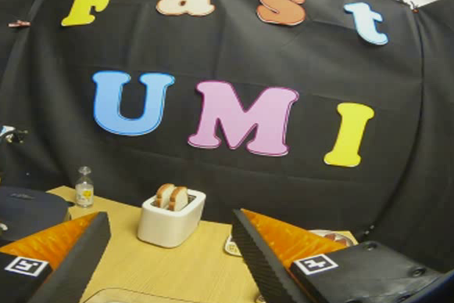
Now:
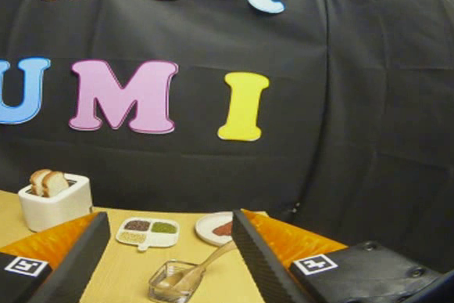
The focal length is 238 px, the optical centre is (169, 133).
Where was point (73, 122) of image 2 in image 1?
[193, 139]
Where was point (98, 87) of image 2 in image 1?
[221, 108]
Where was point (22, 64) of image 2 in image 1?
[144, 78]
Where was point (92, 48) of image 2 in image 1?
[217, 69]
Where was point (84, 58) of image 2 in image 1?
[209, 78]
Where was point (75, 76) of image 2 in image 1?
[199, 95]
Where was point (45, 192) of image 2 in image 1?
[171, 206]
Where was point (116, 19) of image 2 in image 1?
[239, 42]
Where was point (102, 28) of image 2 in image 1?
[226, 50]
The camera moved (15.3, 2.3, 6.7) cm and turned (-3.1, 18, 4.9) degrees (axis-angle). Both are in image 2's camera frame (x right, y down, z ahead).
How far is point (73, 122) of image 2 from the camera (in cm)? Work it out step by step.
In image 1: (193, 139)
Lens distortion: too large to triangulate
Depth by eye ≈ 74.8 cm
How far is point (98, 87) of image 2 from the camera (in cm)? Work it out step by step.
In image 1: (221, 108)
Lens distortion: too large to triangulate
Depth by eye ≈ 72.5 cm
